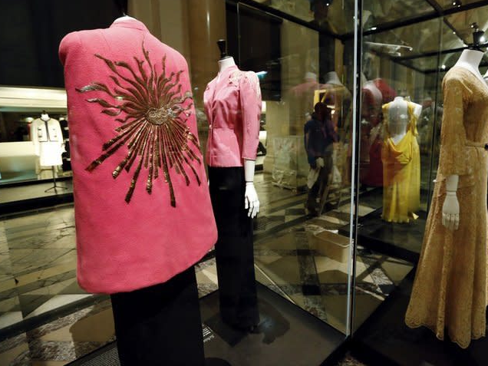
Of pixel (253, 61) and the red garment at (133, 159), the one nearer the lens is the red garment at (133, 159).
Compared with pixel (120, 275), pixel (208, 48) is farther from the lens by 1.4 m.
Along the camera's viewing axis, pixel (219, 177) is 1.8 m out.
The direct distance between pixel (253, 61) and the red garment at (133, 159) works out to 1.8 m.
